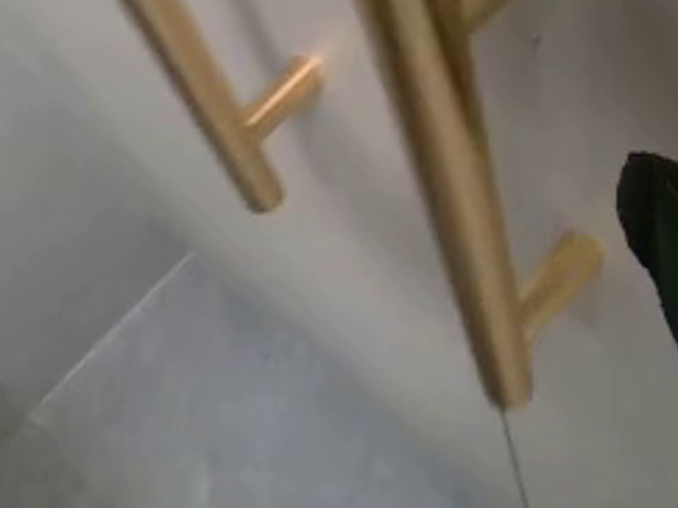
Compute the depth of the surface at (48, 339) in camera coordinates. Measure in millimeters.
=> 855
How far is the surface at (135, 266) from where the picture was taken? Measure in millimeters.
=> 883
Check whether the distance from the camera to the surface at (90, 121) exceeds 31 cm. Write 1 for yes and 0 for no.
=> 1
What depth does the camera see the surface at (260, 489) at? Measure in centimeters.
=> 80.8
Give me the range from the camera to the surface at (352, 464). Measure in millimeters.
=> 799
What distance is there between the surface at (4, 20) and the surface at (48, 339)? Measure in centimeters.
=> 34.0
